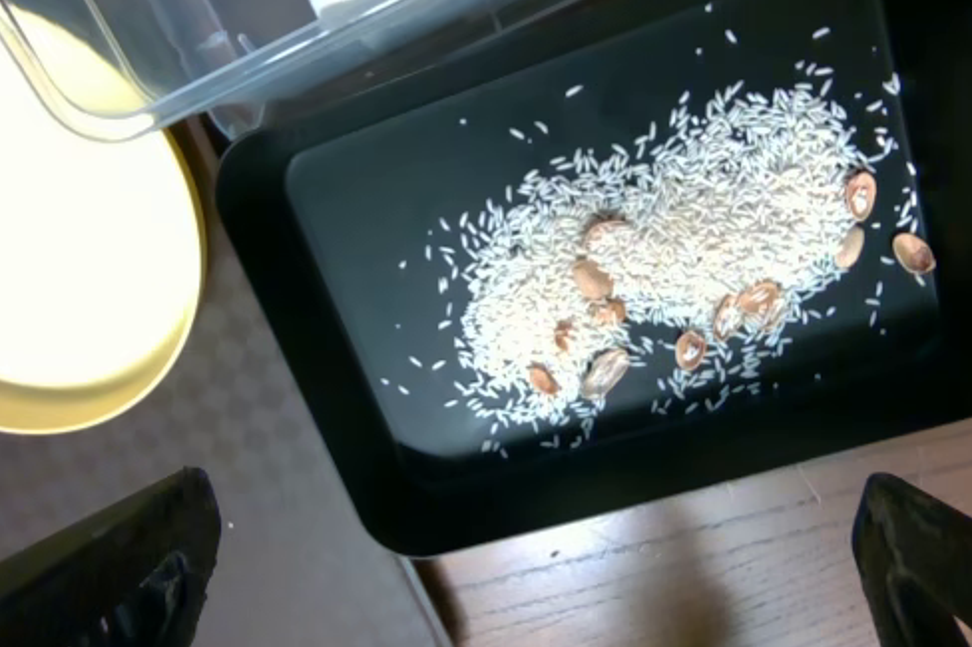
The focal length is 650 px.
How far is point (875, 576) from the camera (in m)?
0.088
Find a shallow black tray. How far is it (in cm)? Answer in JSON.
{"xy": [341, 184], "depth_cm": 27.5}
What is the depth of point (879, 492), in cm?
8.7
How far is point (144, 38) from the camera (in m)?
0.232
